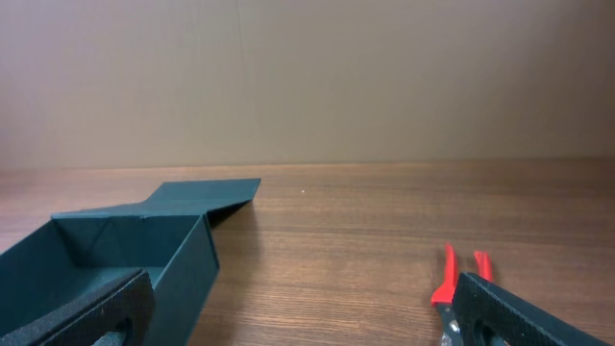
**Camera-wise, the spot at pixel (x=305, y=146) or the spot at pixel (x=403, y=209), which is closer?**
the spot at pixel (x=403, y=209)

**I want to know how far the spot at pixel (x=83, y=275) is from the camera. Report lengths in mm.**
386 mm

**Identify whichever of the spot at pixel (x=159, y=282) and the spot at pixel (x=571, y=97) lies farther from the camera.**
the spot at pixel (x=571, y=97)

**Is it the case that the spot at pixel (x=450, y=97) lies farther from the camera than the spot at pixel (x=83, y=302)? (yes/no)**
yes

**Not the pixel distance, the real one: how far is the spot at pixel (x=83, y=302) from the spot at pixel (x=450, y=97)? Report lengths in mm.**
588 mm

